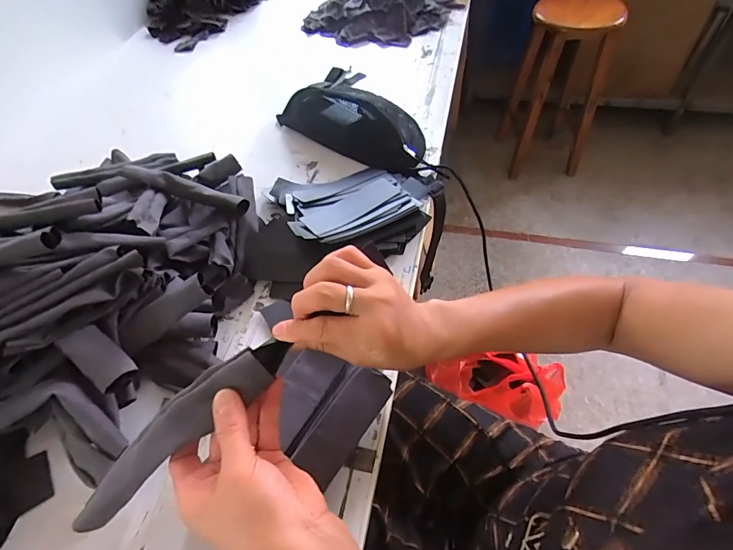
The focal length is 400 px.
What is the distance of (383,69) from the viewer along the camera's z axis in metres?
0.923

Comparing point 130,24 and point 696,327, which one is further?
point 130,24

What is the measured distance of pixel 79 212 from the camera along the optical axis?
0.437 metres

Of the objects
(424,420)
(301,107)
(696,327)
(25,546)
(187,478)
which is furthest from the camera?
(301,107)

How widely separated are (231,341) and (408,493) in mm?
310

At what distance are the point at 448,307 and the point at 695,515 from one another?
7.99 inches

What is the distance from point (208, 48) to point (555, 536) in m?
1.194

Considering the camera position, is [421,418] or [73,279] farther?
[421,418]

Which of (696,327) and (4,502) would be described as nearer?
(696,327)

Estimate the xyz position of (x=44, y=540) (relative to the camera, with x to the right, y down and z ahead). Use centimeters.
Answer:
(-31.0, 25.5, 38.6)

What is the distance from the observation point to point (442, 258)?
1555 mm

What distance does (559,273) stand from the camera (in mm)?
1636

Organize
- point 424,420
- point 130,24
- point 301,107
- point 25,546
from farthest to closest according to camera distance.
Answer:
point 130,24, point 301,107, point 424,420, point 25,546

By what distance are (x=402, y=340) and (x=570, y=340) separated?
20.0 centimetres

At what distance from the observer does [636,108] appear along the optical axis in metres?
1.768

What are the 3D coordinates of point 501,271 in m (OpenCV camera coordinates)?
(0.563, -0.014, 1.658)

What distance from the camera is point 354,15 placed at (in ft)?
3.166

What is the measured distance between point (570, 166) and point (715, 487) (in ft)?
5.888

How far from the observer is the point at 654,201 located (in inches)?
67.44

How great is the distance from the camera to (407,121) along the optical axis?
0.697 m

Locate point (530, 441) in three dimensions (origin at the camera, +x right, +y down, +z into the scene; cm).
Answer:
(22.4, 22.7, 54.5)

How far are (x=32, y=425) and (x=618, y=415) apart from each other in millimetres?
1324

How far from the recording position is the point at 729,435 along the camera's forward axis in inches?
9.73
